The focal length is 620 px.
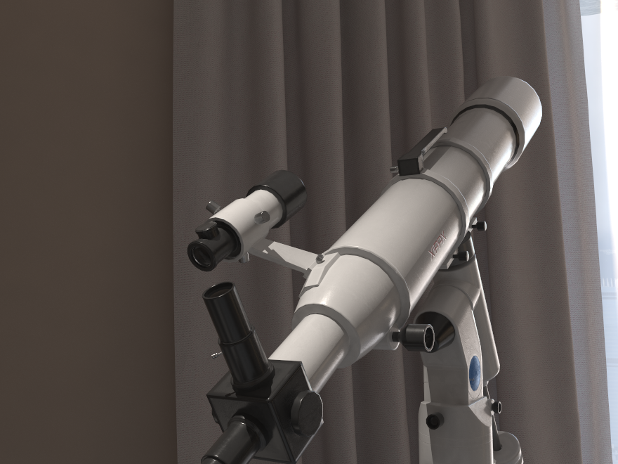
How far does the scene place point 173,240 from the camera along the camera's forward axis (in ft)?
4.20

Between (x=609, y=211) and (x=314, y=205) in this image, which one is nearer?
(x=314, y=205)

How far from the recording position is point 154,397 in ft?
4.38

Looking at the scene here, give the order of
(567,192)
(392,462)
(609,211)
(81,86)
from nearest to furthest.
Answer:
(392,462) < (81,86) < (567,192) < (609,211)

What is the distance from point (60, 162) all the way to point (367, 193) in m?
0.64

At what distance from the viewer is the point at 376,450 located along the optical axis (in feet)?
4.21

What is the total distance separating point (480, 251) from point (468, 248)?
2.57 feet

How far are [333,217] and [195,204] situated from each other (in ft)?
0.92

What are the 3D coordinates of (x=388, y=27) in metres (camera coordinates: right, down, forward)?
(0.19, -0.49, 1.48)

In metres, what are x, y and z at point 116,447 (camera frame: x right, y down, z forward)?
(-0.39, 0.44, 1.31)

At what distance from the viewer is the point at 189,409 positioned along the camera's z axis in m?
1.24

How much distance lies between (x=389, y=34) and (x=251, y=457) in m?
1.25

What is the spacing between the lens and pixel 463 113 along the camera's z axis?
882 mm

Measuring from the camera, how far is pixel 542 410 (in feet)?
4.36

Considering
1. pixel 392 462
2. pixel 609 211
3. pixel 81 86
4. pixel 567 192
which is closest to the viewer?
pixel 392 462

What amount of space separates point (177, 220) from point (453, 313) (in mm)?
737

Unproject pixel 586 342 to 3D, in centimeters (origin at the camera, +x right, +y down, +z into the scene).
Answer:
(67, 27, 145)

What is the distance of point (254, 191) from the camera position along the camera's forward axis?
0.58 m

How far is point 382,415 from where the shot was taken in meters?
1.27

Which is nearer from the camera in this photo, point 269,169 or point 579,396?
point 269,169

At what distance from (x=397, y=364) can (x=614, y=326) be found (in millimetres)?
719

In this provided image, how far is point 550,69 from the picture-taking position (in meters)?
1.53
